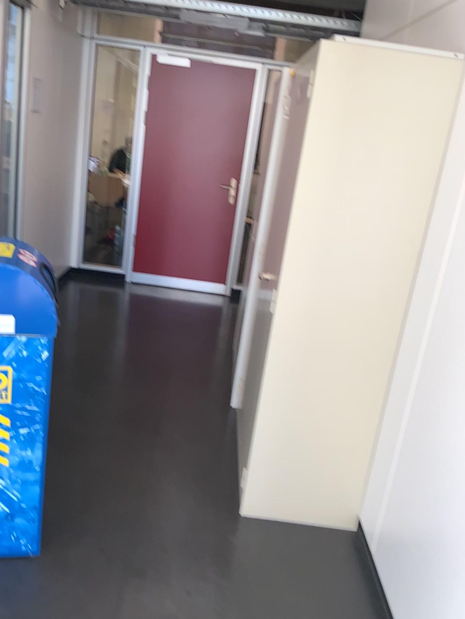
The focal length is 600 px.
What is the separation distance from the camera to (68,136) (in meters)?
4.81

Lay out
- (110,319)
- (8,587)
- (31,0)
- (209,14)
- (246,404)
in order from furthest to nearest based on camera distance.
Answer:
(110,319), (209,14), (31,0), (246,404), (8,587)

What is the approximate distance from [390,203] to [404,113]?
1.04 ft

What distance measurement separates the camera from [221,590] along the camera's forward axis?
7.03 ft

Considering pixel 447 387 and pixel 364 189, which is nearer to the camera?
pixel 447 387

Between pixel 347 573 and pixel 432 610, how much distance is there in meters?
0.63

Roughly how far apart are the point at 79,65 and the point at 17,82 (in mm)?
1098

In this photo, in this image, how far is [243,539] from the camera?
2429mm

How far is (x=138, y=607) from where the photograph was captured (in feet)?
6.60

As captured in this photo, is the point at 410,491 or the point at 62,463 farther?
the point at 62,463

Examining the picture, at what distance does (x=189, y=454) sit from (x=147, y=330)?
1.78 m

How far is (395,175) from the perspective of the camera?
2191 mm

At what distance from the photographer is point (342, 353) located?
239cm

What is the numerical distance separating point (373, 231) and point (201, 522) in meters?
1.36

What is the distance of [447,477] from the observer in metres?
1.75

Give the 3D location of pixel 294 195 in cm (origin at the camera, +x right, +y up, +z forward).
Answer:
(23, 42, 222)

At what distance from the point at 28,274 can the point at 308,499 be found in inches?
59.6

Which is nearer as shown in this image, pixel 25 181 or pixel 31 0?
pixel 31 0

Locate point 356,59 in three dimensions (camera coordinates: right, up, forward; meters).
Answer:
(0.43, 0.86, 2.08)

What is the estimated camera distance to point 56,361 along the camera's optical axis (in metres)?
3.80

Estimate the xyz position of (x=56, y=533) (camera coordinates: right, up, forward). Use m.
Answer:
(-0.67, -0.86, 2.29)

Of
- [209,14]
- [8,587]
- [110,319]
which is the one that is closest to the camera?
[8,587]

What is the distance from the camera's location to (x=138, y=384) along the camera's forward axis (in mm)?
3698
